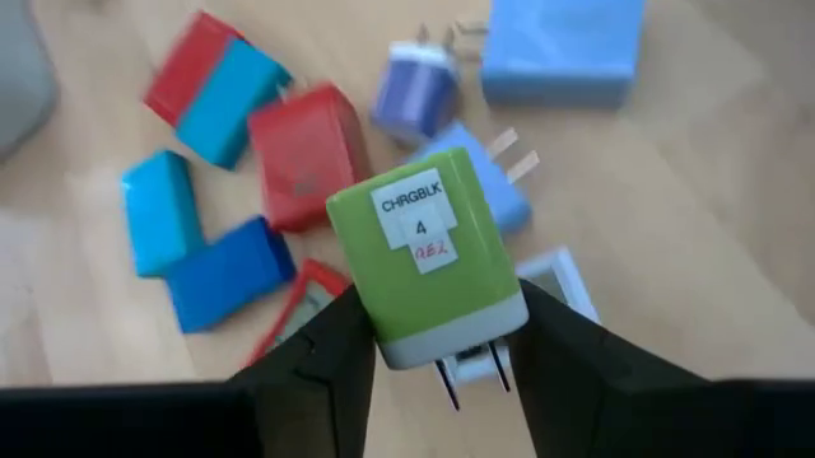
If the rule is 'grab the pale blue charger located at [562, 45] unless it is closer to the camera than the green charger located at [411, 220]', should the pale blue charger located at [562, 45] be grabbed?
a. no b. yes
b. yes
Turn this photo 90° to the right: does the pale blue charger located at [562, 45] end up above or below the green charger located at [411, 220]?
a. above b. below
b. below
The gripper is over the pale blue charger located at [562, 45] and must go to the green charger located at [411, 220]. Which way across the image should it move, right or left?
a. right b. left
b. left
